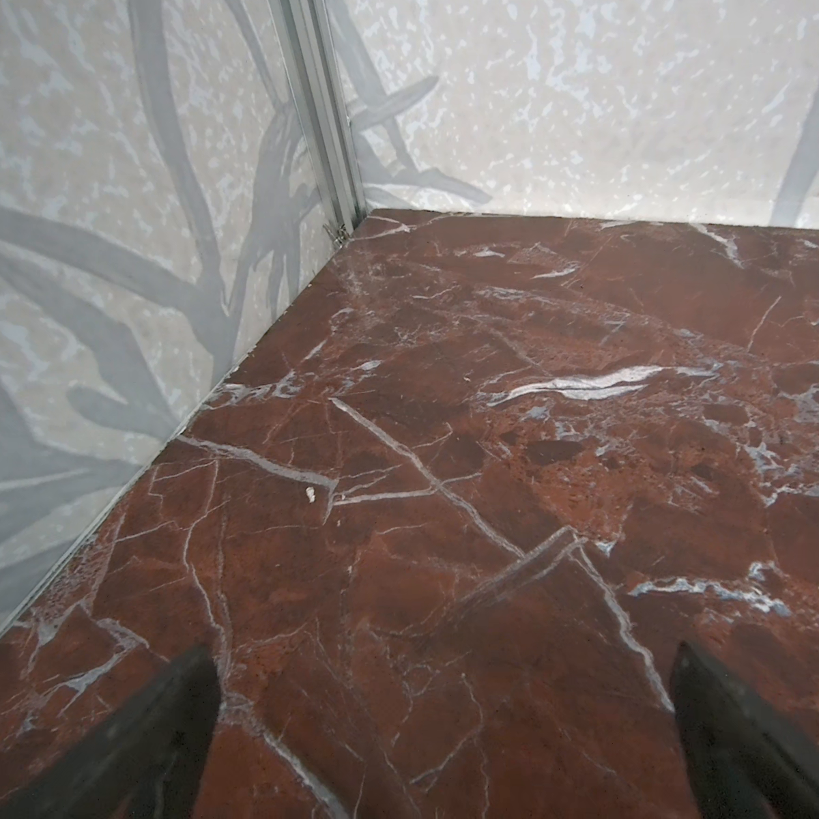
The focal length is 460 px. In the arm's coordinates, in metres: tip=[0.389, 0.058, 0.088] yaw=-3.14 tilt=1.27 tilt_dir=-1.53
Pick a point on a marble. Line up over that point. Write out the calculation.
Marble: pixel (560, 445)
Going straight down, the gripper lands at: (462, 764)
Offset right in the picture: about 0.054 m
Offset up in the picture: about 0.122 m
Picture right, in the arm's axes = (cos(yaw), sin(yaw)) = (cos(-3.14), sin(-3.14)) = (-1.000, -0.002)
Picture up, in the arm's axes = (-sin(yaw), cos(yaw)) = (0.002, -1.000)
Move = offset right * picture right + offset up * picture up = 0.054 * (-1.000, -0.002) + 0.122 * (0.002, -1.000) = (-0.054, -0.122) m
Goal = tip + move = (0.389, 0.058) + (-0.054, -0.122) = (0.335, -0.064) m
Length of the move = sqrt((-0.054)^2 + (-0.122)^2) = 0.133 m
Lined up before moving (within 0.02 m)? 0.133 >= 0.02, so no
